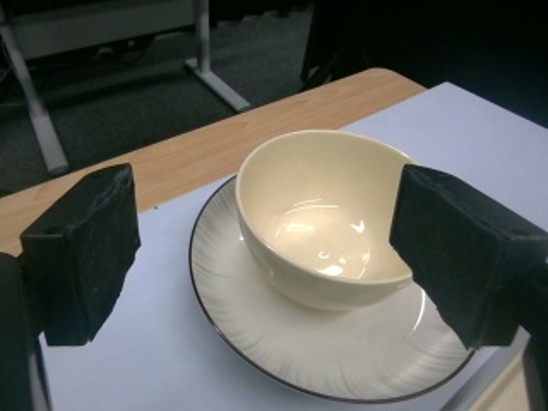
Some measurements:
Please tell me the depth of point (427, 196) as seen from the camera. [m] 0.10 m.
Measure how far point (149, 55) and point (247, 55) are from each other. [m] 0.51 m.
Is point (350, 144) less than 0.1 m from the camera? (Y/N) N.
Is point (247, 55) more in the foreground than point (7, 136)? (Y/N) N.
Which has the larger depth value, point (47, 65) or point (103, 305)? Point (47, 65).
